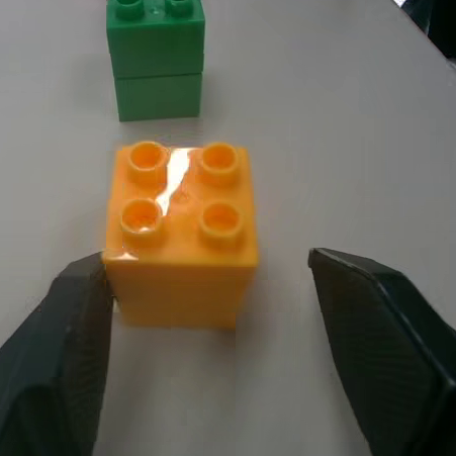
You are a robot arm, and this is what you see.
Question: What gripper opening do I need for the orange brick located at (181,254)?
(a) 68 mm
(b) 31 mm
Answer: b

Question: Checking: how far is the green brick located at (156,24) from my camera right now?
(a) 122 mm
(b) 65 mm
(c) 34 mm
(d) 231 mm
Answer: a

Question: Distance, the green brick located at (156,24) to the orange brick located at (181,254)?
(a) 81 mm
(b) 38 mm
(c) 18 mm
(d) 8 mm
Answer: a

